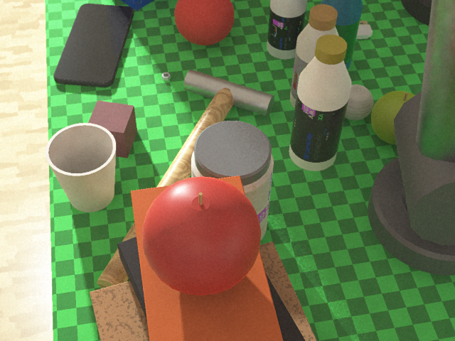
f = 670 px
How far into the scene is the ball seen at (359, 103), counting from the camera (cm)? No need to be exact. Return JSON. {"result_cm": 78}
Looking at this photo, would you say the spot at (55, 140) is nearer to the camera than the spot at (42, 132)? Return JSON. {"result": true}
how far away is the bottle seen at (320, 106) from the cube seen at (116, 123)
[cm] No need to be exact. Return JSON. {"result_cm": 23}
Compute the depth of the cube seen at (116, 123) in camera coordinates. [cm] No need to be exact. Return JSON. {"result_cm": 74}
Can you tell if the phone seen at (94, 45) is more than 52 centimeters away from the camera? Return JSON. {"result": true}
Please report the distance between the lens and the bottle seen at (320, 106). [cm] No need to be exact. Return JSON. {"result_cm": 68}
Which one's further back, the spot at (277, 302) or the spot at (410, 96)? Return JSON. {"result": "spot at (410, 96)"}
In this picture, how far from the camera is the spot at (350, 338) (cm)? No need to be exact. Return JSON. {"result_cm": 63}
